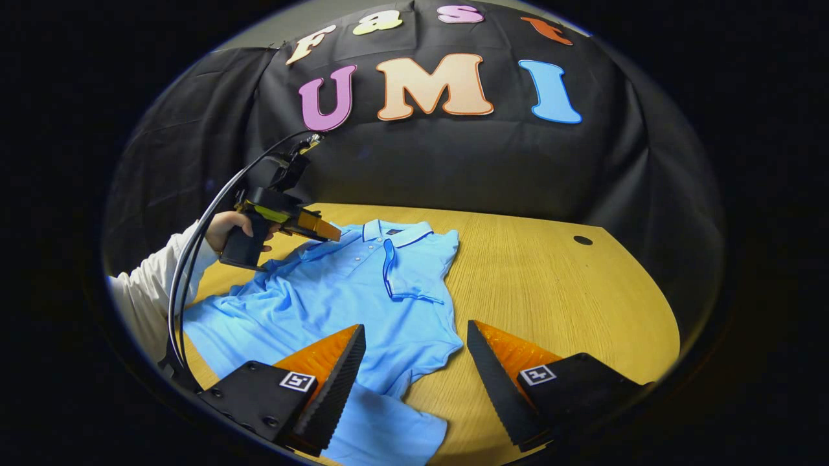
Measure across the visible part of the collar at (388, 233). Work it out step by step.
Real size ≈ 14.7 cm
Edges: (363, 232), (426, 235)
Size in pixels = √((426 − 363)² + (235 − 232)²) = 63 px
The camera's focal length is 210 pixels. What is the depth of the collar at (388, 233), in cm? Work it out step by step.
Depth = focal length × real size ÷ size in pixels = 210 × 14.7 ÷ 63 = 49.0 cm
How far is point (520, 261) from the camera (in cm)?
35.1
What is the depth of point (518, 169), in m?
0.535
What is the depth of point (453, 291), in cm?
28.8
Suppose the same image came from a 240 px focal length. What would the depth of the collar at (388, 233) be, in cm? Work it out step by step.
Depth = focal length × real size ÷ size in pixels = 240 × 14.7 ÷ 63 = 56.0 cm
